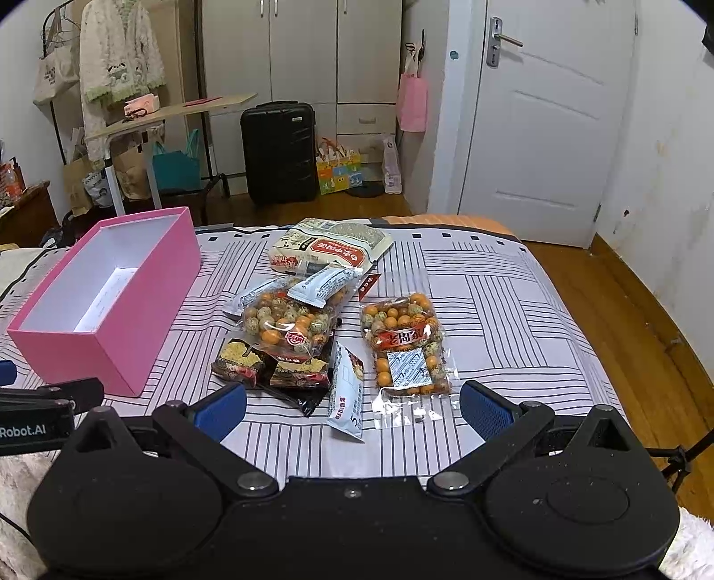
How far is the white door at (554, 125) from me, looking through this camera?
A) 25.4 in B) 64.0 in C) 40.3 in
C

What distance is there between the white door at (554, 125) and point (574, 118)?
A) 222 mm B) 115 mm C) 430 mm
B

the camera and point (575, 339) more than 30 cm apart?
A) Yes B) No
A

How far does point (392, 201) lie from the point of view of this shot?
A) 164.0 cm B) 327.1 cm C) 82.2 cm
A

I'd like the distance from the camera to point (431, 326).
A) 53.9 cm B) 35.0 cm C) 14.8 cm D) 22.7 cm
B

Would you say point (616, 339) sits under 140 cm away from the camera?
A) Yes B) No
A

